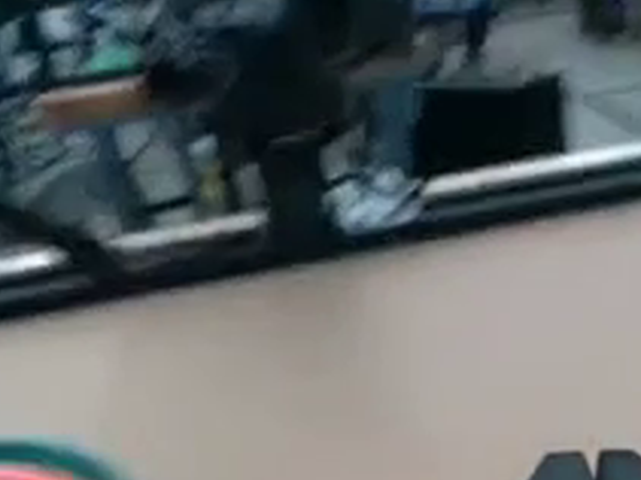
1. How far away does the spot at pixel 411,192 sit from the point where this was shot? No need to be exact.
About 79 cm.
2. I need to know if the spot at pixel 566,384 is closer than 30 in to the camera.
Yes.
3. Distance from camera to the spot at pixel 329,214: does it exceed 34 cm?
Yes.
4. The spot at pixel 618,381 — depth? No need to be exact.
About 48 cm.
